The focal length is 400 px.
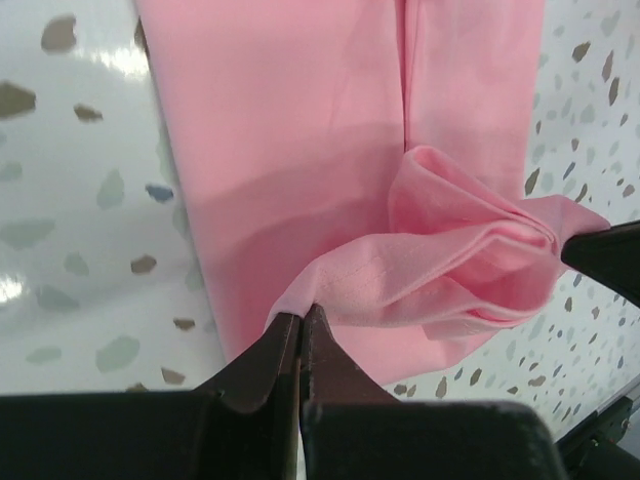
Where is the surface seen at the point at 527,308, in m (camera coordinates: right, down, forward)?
(0.082, 0.027, 0.156)

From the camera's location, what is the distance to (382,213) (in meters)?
0.217

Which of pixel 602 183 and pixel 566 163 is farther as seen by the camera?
pixel 602 183

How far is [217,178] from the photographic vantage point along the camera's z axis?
171 millimetres

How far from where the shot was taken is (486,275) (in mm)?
165

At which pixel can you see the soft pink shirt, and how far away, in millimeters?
(288, 149), 183 millimeters

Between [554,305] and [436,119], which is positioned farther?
[554,305]

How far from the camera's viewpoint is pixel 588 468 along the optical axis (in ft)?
1.508

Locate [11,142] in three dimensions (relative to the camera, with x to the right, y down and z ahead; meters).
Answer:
(-0.106, -0.034, 0.137)

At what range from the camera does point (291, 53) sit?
0.565 ft

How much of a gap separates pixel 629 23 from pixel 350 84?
0.819 feet

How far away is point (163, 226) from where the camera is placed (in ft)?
0.557

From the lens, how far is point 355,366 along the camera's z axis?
0.087m

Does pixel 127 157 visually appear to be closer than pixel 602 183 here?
Yes

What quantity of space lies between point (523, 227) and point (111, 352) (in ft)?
0.597

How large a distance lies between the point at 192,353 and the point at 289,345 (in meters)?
0.113

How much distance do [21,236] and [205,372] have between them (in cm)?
10.2

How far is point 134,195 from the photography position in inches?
6.34
